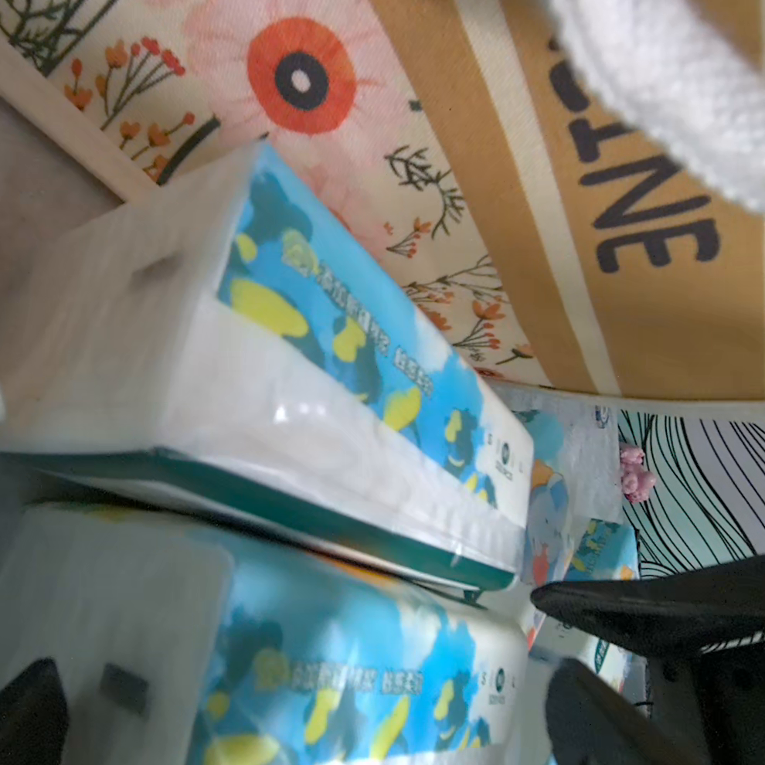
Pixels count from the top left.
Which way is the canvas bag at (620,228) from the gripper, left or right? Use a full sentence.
For alignment with the canvas bag at (620,228), the direction of travel is right.
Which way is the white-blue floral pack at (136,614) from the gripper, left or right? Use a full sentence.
For alignment with the white-blue floral pack at (136,614), the direction of travel is left.
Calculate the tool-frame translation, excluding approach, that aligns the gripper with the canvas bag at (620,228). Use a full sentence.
To center the canvas bag at (620,228) on the tool axis, the gripper moves 90mm to the right and 57mm up.
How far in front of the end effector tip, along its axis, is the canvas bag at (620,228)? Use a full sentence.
The canvas bag at (620,228) lies ahead of the gripper tips, along the gripper axis, by 88mm.
